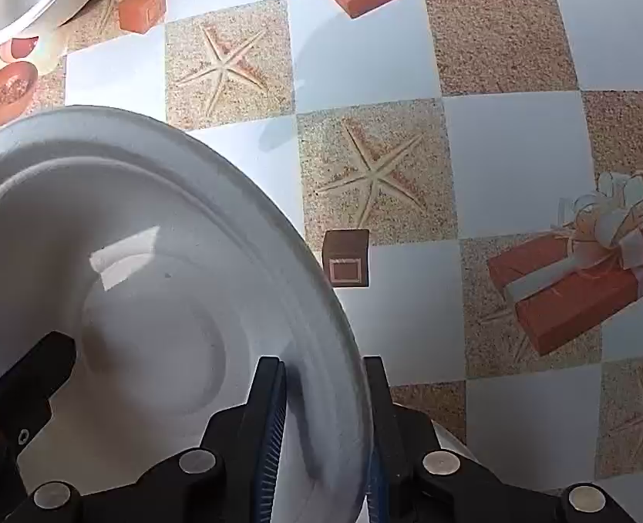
How far does pixel (582, 126) lie from the point of view of this shot? (in centimetres) A rough figure will do. Answer in JSON.
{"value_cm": 18}

How far does pixel (157, 374) lie from the point of view of this shot? (in centimetres) A rough figure will do. Answer in JSON.
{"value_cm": 14}

How far does pixel (262, 306) lie from the point of view of this shot? (in centimetres) A rough figure will do. Answer in JSON.
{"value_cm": 12}

How far does pixel (111, 442) lie from the point of view of this shot? (in centimetres) A rough figure will do. Answer in JSON.
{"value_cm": 14}

How far does pixel (240, 319) lie from the point of view of this shot? (in centimetres) A rough figure will do. Answer in JSON.
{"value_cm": 13}

How far does pixel (293, 220) lie from the point of view of this shot? (in centimetres) A rough figure will do. Answer in JSON.
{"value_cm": 21}

Is pixel (447, 55) more than 40 centimeters from where the picture was taken? Answer in JSON.
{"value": false}

How far is pixel (262, 306) away from pixel (111, 442)? (in centimetres) A rough figure will do. Answer in JSON.
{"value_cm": 8}

